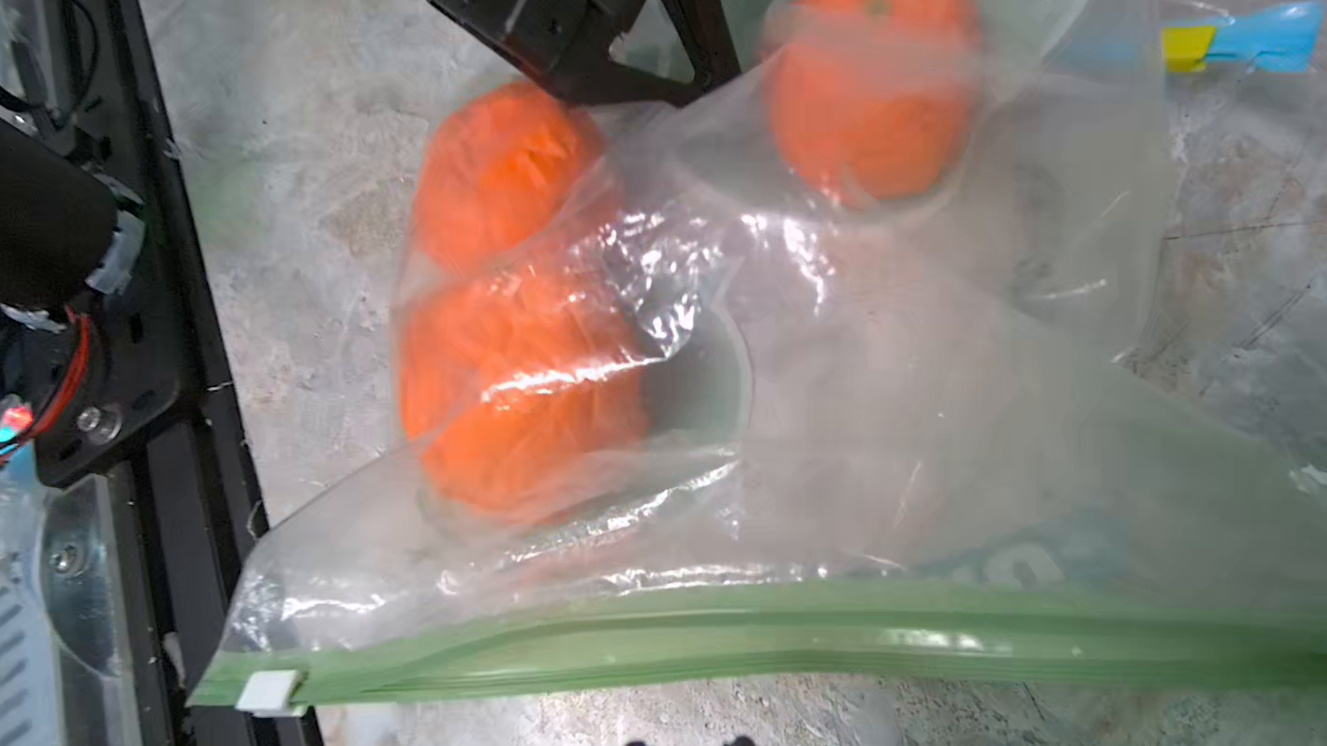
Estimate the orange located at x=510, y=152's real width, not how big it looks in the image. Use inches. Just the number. 2.3
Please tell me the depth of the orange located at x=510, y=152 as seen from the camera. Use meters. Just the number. 0.181
